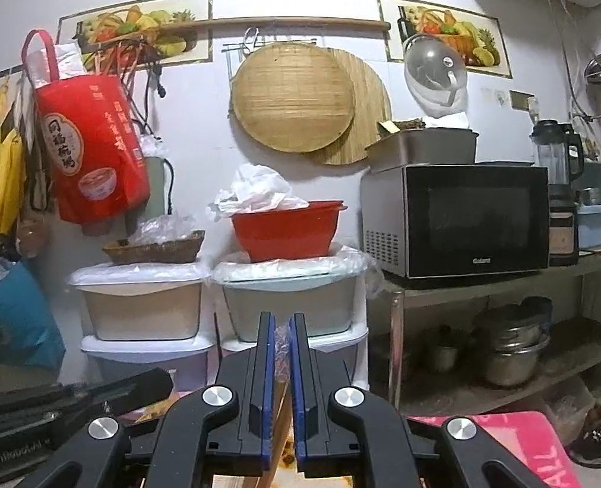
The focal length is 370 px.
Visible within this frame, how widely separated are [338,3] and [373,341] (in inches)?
46.22

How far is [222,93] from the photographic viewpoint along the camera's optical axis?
41.73 inches

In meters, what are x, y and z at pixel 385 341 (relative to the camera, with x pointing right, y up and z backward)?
(0.280, -0.318, -1.149)

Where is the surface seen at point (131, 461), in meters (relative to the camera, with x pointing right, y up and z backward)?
(-0.034, -0.046, -0.060)

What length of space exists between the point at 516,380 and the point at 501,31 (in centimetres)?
135.9

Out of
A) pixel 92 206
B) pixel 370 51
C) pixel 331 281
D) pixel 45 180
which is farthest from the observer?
pixel 370 51

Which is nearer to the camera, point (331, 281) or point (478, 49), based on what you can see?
point (331, 281)

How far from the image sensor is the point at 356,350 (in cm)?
85.8

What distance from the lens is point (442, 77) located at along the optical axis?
3.534 ft

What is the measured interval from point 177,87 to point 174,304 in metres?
0.689

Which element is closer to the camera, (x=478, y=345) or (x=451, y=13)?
(x=478, y=345)

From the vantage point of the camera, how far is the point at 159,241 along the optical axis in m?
0.806

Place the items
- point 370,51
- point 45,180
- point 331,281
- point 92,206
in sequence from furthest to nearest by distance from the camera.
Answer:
point 370,51 → point 45,180 → point 92,206 → point 331,281

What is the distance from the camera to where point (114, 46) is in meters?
0.978

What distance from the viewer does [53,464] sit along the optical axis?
4.8 centimetres

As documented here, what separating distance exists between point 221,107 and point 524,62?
4.238 ft

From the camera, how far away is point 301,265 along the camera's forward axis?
30.27 inches

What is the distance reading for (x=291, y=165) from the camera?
1104 mm

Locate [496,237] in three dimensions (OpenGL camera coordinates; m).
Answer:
(0.468, 0.014, -0.782)

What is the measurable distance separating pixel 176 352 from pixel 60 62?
2.539 ft

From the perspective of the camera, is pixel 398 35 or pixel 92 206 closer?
pixel 92 206

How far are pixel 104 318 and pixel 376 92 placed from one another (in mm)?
1044

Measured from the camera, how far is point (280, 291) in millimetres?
773
